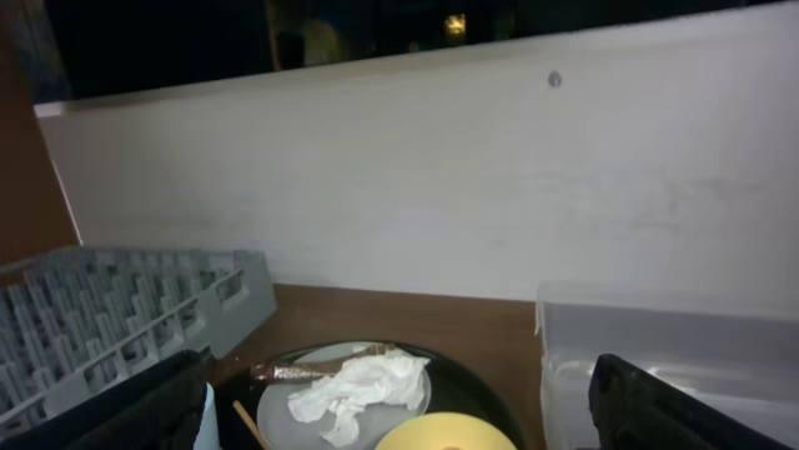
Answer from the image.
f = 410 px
Compared with the jaws, is the thin wooden chopstick on the left or the right? left
How far does the hand need to go straight ahead to be even with the plate at 376,419? Answer in metres. No need to be exact. Just the number. 0.23
In the hand cam, gripper up or down to aim squarely at the plate at 376,419? down
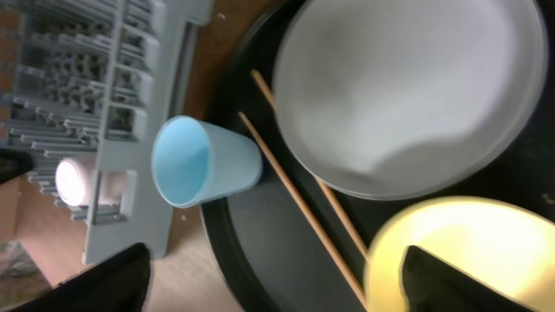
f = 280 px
Compared with the jaws, is the blue cup on the left or the right? left
How far does the hand need to go straight ahead to be even with the blue cup? Answer in metres. No need to be exact. Just the number. 0.13
